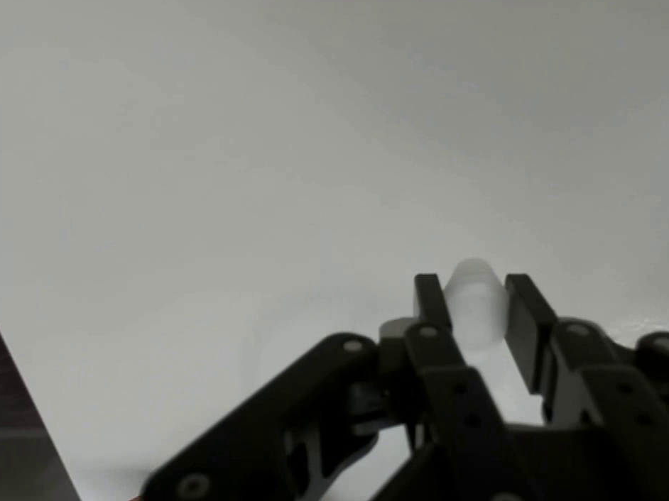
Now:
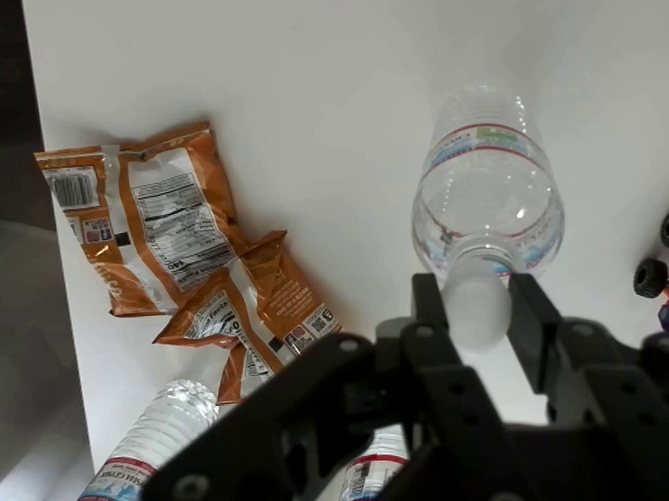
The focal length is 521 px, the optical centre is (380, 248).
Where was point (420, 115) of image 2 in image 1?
hidden
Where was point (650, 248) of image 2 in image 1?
out of view
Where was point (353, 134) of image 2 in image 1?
hidden
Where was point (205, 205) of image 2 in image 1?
out of view
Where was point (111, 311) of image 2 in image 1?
out of view
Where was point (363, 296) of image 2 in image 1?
out of view
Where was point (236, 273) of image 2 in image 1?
out of view
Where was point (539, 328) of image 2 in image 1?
on the gripper
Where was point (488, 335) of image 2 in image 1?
moved
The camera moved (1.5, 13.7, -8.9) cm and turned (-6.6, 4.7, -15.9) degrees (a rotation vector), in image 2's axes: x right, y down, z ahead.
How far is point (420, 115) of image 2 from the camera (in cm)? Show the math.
Same point in image 1: hidden, so can't triangulate
Estimated depth ~ 34.6 cm
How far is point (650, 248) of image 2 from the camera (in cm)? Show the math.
Same point in image 1: out of view, so can't triangulate
Estimated depth ~ 36.5 cm
